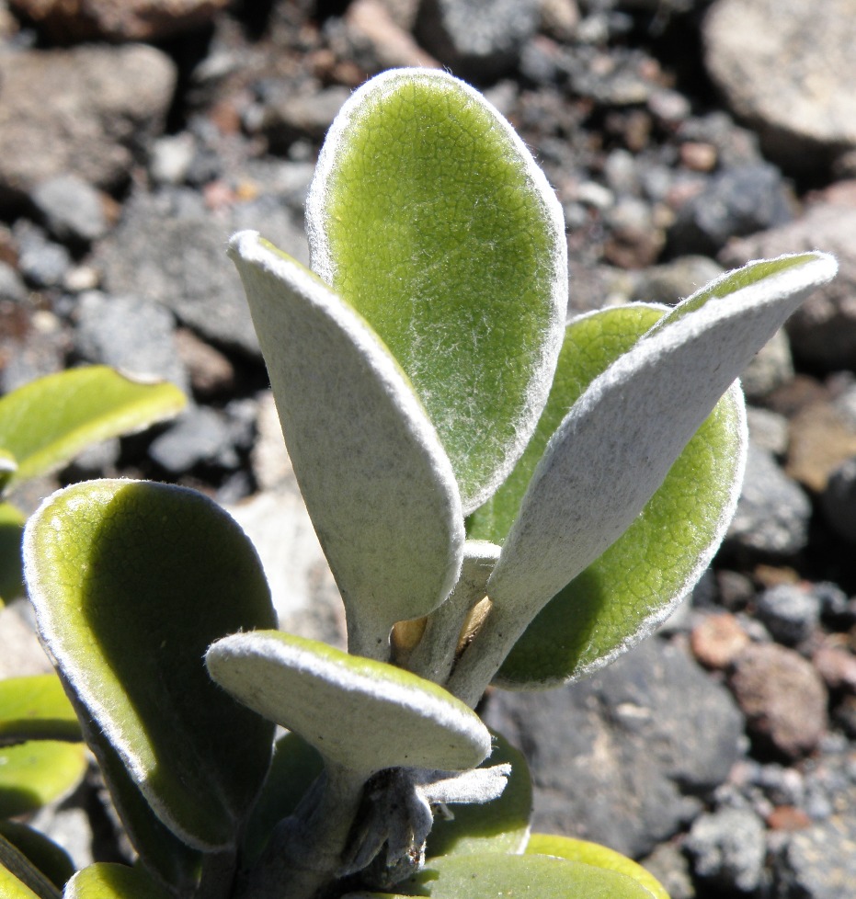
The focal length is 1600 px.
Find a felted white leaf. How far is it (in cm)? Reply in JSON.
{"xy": [354, 449], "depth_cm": 12.5}
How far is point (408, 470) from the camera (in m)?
0.124
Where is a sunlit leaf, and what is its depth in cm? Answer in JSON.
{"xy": [446, 256], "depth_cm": 14.5}
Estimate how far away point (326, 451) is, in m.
0.128
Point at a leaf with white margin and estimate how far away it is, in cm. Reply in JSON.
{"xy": [629, 444], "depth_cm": 12.5}
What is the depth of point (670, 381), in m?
0.120
